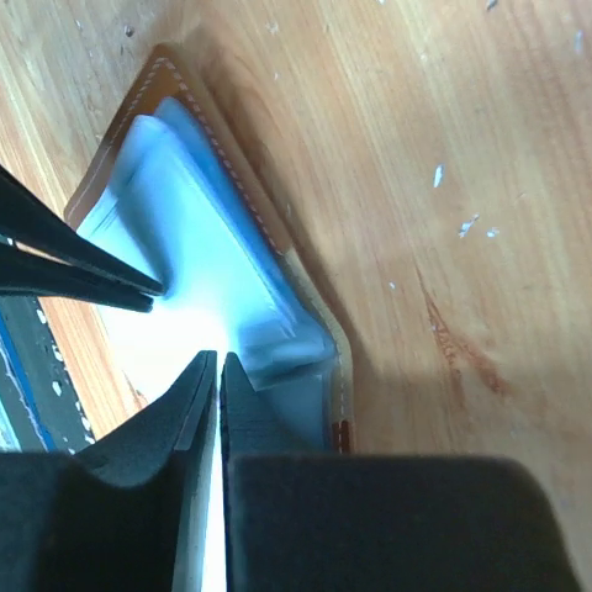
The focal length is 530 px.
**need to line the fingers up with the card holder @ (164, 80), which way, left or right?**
left

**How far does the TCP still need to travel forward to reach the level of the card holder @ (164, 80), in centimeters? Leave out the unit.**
5.2

